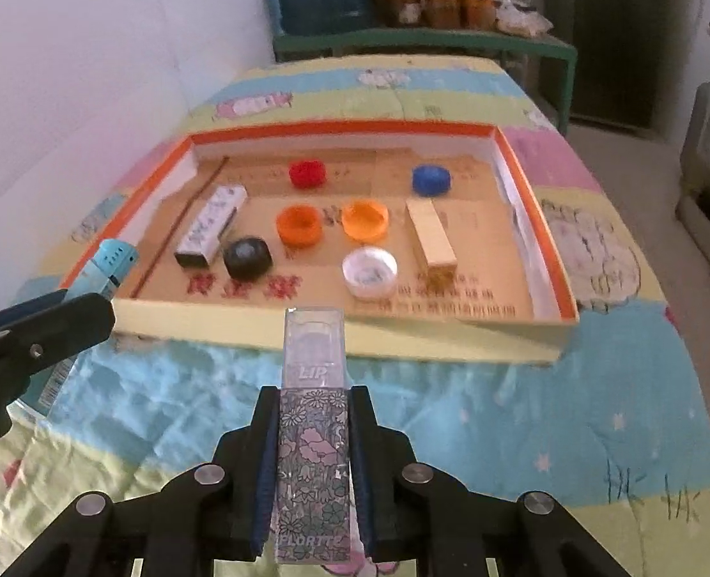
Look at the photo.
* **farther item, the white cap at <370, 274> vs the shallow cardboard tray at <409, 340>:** The white cap.
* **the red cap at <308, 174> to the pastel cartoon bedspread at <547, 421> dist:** 9.6 in.
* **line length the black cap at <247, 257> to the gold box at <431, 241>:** 4.4 in.
